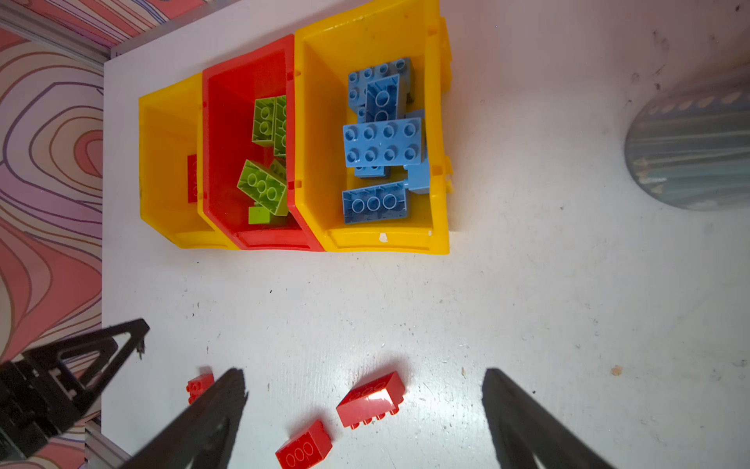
<question>In the end effector frame, what up/down move lines me up with the red lego at pixel (373, 399)? Use mm. Use signs: + is up.</question>
<answer>-154</answer>
<question>How far left or right should I steer the arm to line up with the stray blue brick at pixel (379, 202)? Use mm. Use signs: + is right.</question>
<answer>21</answer>
<question>How far laterally do the gripper fingers have to travel to be aligned with the red lego at pixel (373, 399)? Use mm. Use signs: + is right.</question>
<answer>15</answer>
